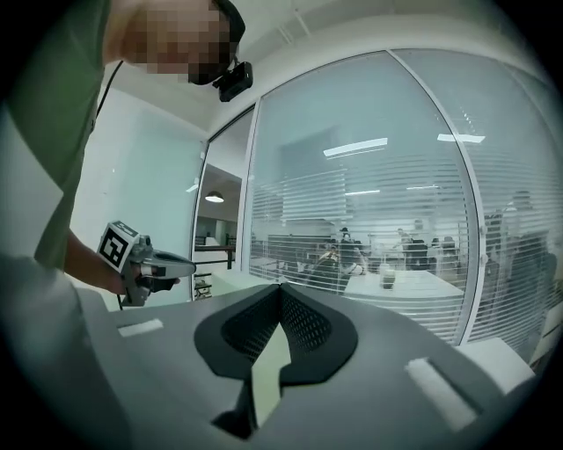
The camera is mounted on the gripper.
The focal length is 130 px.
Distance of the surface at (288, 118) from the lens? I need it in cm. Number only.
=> 73
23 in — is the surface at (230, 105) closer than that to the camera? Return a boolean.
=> false
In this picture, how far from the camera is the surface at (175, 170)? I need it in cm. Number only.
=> 120
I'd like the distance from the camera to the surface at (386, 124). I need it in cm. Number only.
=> 42
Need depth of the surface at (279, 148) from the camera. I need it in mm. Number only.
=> 740
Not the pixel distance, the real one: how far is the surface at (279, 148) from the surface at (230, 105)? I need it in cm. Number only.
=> 103
